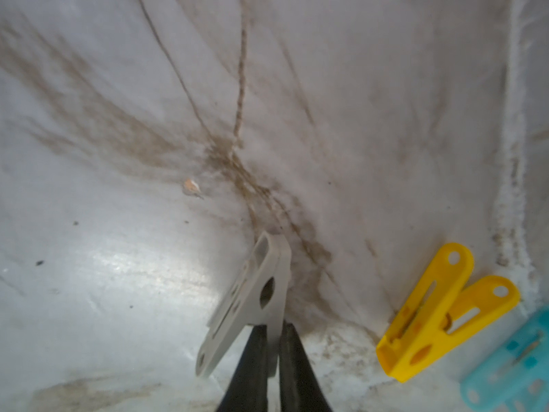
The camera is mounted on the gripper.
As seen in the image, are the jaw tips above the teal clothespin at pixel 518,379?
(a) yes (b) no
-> (a)
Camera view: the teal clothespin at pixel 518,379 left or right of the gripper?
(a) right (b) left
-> (a)
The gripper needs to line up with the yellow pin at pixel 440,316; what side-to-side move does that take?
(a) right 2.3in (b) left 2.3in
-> (a)
